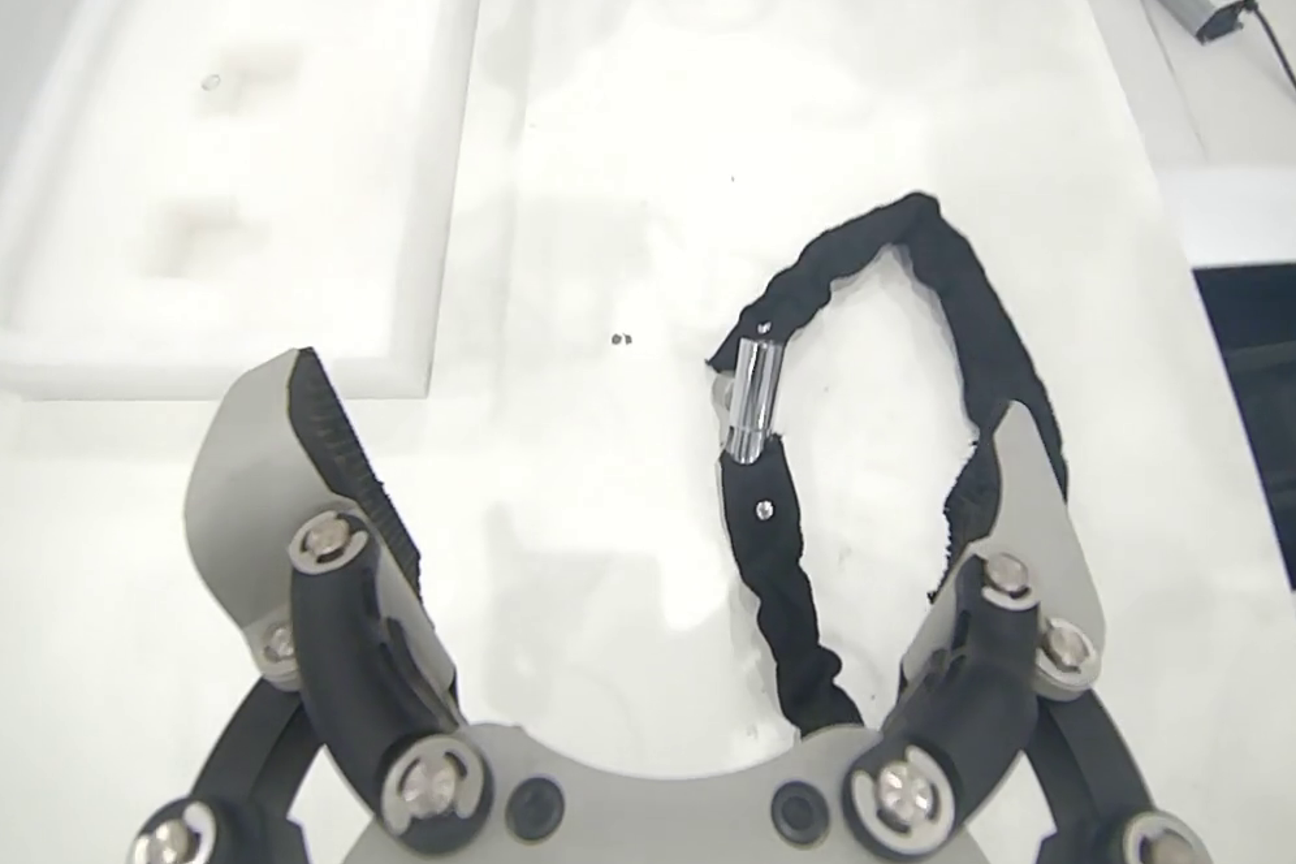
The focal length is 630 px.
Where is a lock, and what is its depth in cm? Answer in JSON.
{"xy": [756, 392], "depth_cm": 24.5}
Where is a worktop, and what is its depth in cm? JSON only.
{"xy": [811, 13], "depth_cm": 36.1}
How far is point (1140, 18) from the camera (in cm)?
118.9
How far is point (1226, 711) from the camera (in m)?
0.238
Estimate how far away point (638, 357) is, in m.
0.286
